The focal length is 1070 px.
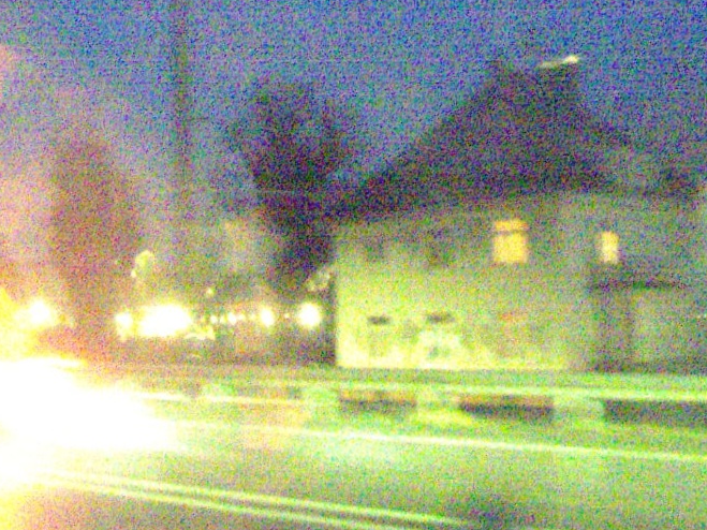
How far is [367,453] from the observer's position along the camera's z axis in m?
11.7

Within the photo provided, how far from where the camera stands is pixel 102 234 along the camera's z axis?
69524 millimetres

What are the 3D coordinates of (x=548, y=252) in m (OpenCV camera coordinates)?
(7.47, -0.43, 41.23)

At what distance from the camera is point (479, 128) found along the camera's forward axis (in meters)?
47.4

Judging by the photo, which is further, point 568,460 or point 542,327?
point 542,327

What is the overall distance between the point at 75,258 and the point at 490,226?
1346 inches

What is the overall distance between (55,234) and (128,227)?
480 cm

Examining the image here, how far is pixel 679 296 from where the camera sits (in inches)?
1688

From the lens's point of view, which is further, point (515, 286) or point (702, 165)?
point (515, 286)

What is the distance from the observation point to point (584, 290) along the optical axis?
137 ft

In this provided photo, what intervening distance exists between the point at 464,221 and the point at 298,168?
2882 cm

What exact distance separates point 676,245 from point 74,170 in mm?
38872

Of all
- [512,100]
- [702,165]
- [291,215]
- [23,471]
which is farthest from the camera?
[291,215]

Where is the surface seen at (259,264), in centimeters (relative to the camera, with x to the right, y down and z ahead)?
(-631, 1, 7163)

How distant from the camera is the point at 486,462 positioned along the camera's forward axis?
1110cm

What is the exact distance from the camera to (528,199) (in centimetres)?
4103

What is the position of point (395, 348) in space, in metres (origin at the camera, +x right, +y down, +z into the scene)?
(1.83, 3.51, 46.52)

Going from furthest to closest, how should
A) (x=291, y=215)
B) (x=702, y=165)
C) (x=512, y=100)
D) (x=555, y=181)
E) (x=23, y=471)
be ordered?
(x=291, y=215), (x=512, y=100), (x=555, y=181), (x=702, y=165), (x=23, y=471)

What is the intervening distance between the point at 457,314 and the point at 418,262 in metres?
2.91

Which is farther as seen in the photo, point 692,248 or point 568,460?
point 692,248

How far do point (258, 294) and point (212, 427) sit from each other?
50003mm

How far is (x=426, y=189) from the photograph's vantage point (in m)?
46.1

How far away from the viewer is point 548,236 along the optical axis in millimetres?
41306
